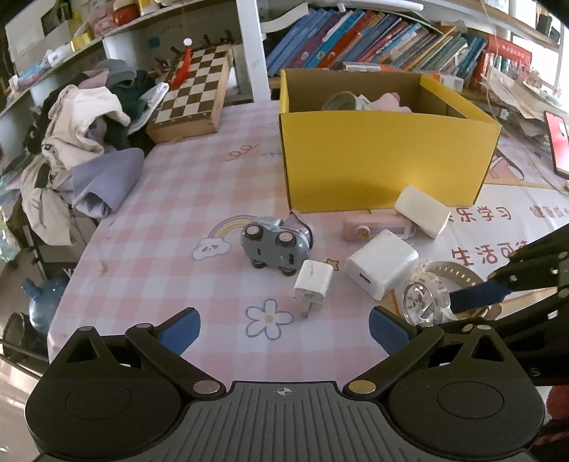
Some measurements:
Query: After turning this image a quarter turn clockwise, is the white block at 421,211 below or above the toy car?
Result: below
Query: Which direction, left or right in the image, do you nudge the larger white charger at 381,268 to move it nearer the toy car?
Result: left
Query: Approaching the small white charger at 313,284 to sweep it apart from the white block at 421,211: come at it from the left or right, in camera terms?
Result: right
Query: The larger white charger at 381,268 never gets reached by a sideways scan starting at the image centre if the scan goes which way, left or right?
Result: left
